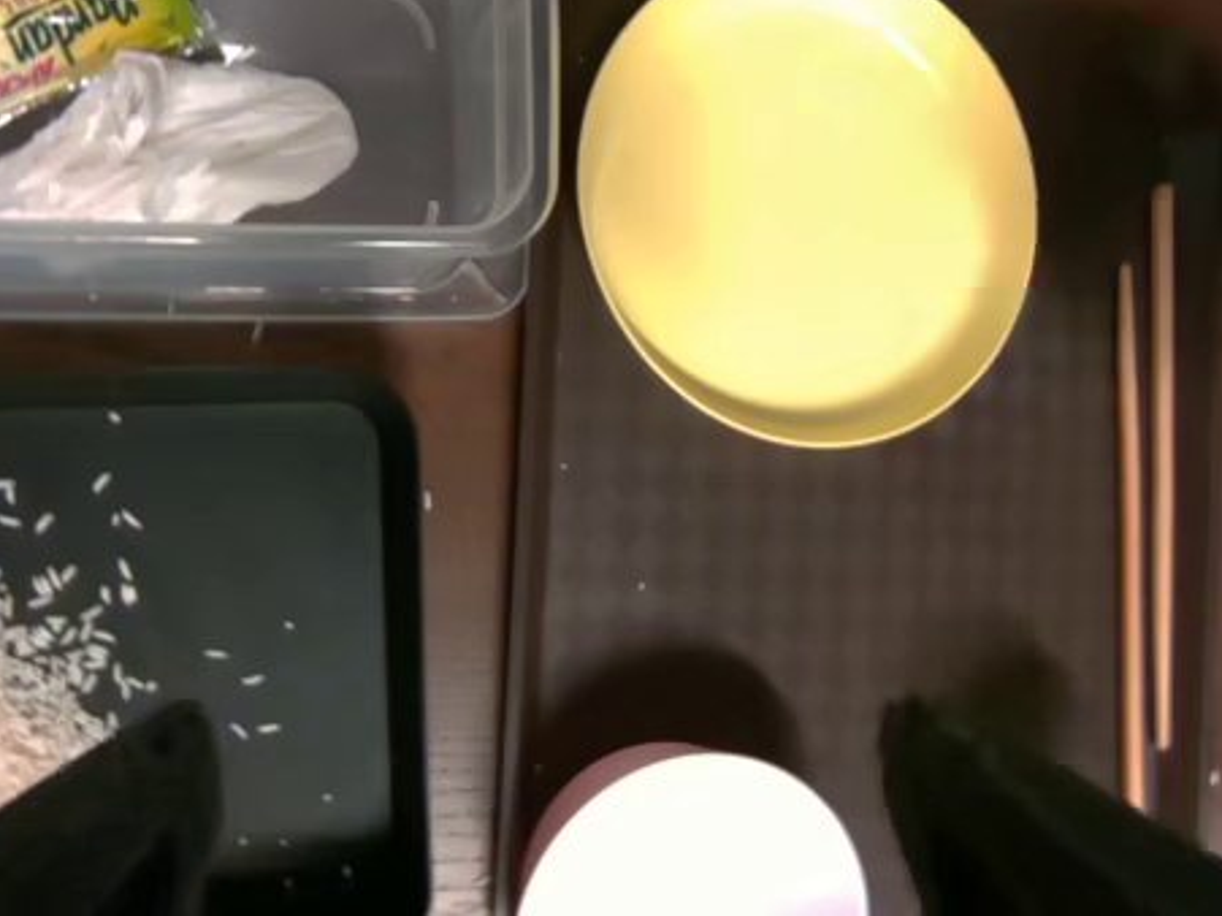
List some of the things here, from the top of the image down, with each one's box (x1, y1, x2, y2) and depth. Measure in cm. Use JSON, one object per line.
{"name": "wooden chopstick", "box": [1152, 184, 1176, 751], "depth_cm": 37.4}
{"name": "wooden chopstick", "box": [1116, 263, 1149, 810], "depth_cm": 37.0}
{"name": "white bowl", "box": [520, 743, 867, 916], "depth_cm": 27.8}

